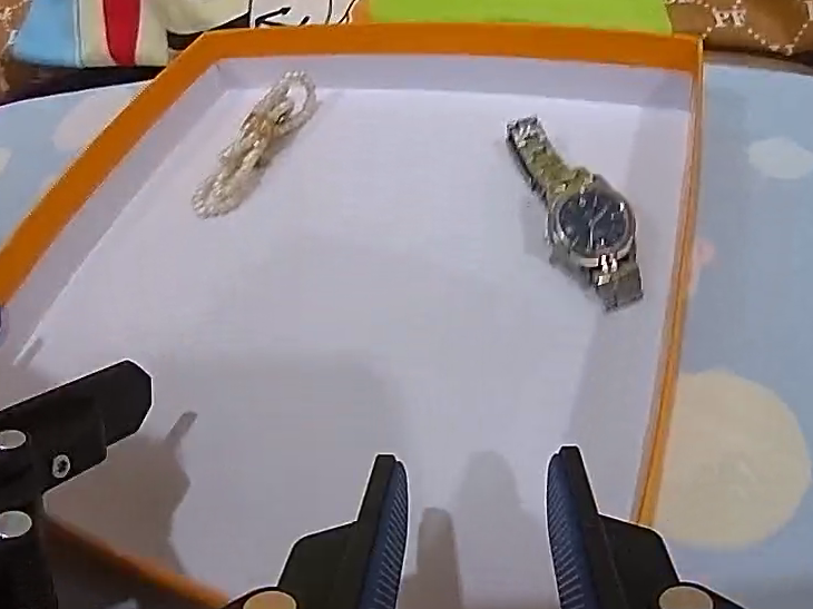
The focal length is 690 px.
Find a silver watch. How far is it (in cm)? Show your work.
Position in the image: (591, 225)
Edges: (547, 222), (622, 194)
Size in the image = √((622 - 547)² + (222 - 194)²) = 80 px
True size ≈ 2.3 cm
Depth = focal length × true size / size in the image = 690 × 2.3 / 80 = 19.8 cm
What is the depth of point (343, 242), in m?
0.21
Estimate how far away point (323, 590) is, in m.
0.08
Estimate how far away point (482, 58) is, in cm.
24.7
